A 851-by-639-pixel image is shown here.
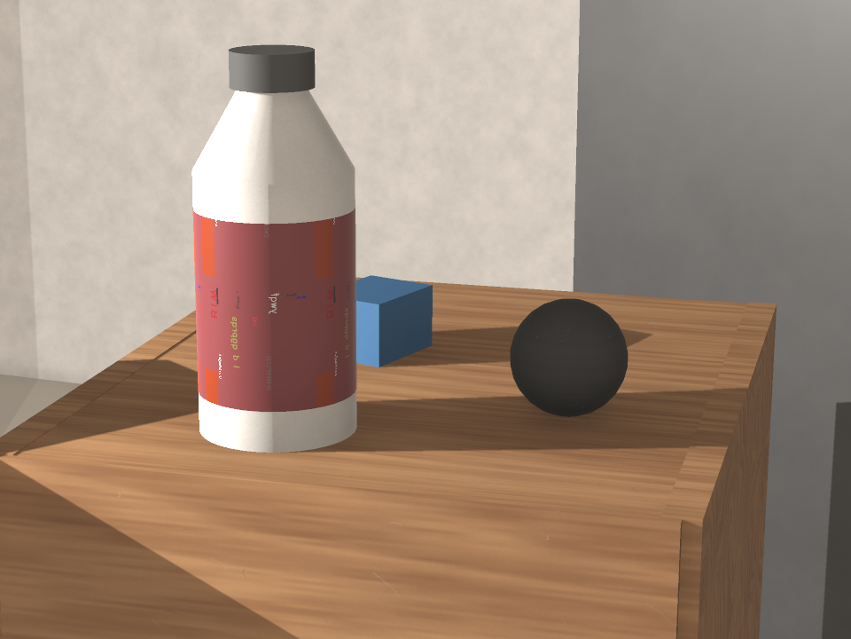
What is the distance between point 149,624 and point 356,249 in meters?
3.487

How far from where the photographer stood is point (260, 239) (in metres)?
0.639

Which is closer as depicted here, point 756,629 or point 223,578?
point 223,578

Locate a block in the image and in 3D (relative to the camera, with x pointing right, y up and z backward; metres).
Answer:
(392, 319), at (-0.014, 0.000, -0.765)

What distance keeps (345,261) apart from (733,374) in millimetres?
185

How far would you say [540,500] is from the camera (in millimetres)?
614

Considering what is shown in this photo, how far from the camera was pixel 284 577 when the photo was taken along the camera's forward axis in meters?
0.635

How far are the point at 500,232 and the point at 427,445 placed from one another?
3346mm

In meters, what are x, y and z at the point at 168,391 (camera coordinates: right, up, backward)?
(-0.100, -0.028, -0.729)

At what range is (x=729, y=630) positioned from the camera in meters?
0.727

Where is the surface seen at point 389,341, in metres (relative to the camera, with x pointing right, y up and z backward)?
(-0.015, -0.009, -0.766)

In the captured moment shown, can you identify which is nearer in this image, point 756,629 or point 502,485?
point 502,485

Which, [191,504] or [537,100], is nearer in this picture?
[191,504]

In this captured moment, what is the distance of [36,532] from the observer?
2.153 feet

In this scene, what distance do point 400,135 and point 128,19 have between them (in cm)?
68.9

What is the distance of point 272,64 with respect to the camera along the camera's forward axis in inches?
25.11

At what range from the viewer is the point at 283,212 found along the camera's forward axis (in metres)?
0.637

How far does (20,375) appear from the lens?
452.6 centimetres
